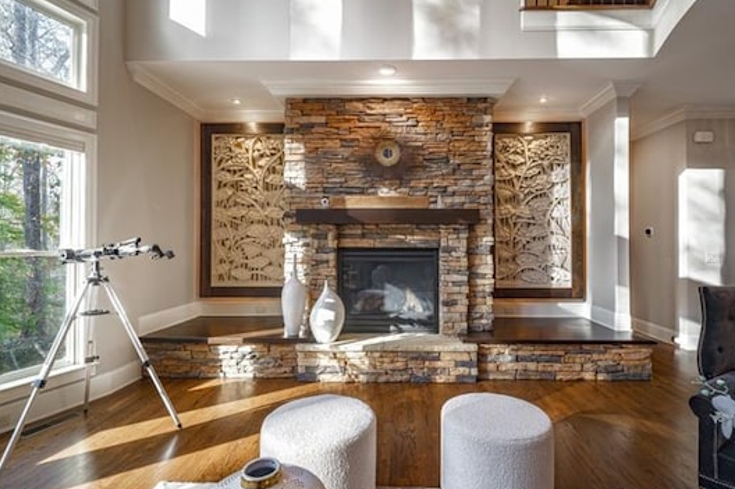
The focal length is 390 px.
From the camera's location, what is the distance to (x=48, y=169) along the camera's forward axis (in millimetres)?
2991

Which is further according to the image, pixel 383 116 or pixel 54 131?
pixel 383 116

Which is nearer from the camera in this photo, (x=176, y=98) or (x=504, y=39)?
(x=504, y=39)

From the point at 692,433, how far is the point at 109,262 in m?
4.49

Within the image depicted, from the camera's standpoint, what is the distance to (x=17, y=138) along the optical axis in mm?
2777

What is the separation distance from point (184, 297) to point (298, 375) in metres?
1.81

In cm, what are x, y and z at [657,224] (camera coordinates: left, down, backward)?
(-353, -24, -448)

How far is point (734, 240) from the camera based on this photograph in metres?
4.05

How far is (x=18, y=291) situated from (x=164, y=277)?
52.4 inches

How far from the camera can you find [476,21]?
10.4 ft

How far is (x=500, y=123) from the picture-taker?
4459 mm

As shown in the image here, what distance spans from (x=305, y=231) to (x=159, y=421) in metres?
1.91

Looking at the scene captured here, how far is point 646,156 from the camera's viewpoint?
15.4 ft

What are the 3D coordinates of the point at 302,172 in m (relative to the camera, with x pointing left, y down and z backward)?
(0.63, -0.72, -3.90)

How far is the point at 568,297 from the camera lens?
14.2 ft

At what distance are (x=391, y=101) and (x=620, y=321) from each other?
10.2ft

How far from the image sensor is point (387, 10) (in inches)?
126

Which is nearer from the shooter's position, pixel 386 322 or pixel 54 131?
pixel 54 131

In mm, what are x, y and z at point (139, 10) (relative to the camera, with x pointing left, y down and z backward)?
(1936, -2005, -3441)

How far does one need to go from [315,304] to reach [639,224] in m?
4.24

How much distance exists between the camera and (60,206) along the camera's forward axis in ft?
10.1
